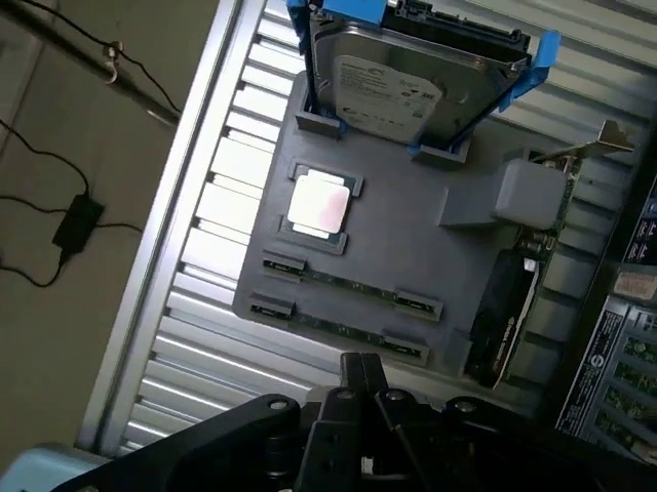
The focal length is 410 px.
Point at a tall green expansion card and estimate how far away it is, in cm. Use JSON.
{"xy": [518, 297], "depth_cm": 25.4}
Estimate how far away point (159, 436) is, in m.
0.342
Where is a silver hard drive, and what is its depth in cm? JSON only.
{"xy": [395, 87], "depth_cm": 21.8}
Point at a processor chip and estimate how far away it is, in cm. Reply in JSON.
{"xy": [320, 203], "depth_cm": 31.0}
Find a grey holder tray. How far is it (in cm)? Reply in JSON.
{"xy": [411, 256], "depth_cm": 32.4}
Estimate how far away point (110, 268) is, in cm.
118.9
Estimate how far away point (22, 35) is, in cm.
113.4
